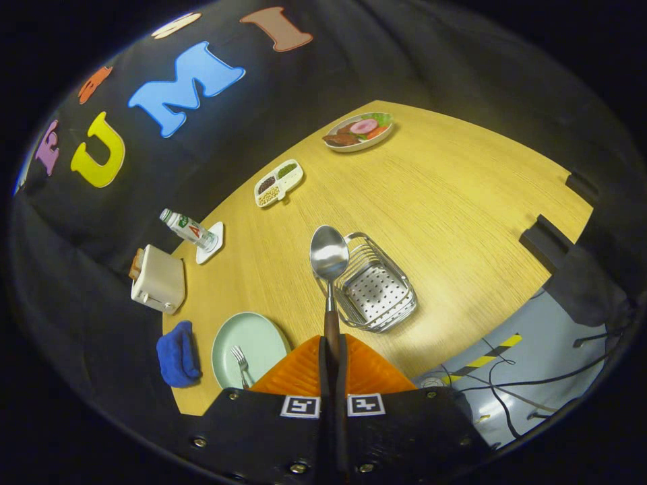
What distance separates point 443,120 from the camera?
44.5cm

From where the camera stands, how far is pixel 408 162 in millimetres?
421

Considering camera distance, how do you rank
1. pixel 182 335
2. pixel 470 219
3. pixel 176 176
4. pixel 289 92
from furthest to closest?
1. pixel 176 176
2. pixel 289 92
3. pixel 182 335
4. pixel 470 219

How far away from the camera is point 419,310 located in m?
0.255

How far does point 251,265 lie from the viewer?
0.491 meters

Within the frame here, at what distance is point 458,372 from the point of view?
1.623 ft

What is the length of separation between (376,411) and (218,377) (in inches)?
16.34

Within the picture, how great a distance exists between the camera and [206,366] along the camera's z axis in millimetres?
388

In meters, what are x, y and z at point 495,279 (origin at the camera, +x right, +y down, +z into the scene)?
(0.222, 0.053, 0.219)

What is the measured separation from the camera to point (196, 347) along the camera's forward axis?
442mm

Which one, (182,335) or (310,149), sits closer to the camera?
(182,335)

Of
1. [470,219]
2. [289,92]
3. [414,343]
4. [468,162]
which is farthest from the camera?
[289,92]

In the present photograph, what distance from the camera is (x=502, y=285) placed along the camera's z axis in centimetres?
20.9

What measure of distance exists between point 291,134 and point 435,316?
2.605 feet

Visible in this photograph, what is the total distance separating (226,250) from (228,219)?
165 millimetres

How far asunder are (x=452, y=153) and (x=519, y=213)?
215 mm

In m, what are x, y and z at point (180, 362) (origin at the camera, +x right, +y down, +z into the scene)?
(-0.342, 0.312, 0.359)

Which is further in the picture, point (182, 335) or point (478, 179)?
point (182, 335)

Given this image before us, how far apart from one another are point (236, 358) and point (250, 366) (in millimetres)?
39

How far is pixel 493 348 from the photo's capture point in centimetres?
47.9

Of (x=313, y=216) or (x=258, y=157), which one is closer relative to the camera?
(x=313, y=216)

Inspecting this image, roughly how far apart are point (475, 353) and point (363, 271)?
1.973ft

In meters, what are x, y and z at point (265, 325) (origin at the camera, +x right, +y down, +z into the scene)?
(-0.103, 0.163, 0.348)
